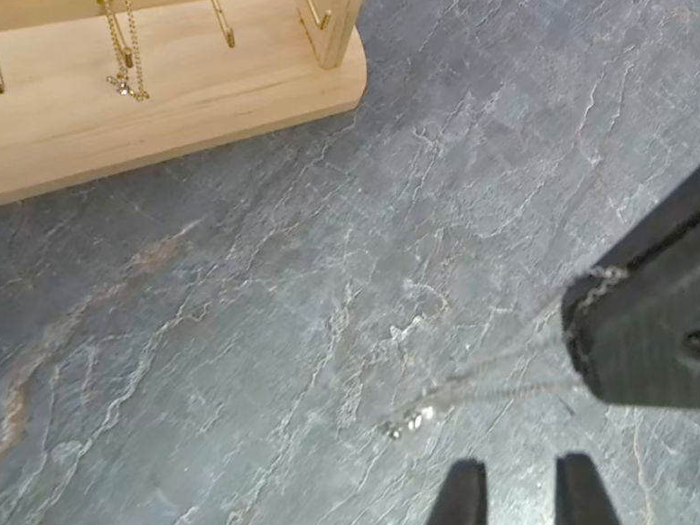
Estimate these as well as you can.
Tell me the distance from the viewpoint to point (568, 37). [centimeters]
Somewhere near 41.5 centimeters.

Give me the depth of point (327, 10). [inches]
That's 12.5 inches.

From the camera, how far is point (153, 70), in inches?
I'd estimate 13.5 inches.

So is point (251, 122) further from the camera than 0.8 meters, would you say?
No.

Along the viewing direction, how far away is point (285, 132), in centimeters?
36.0 centimeters from the camera.

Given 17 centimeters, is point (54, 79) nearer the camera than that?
No.

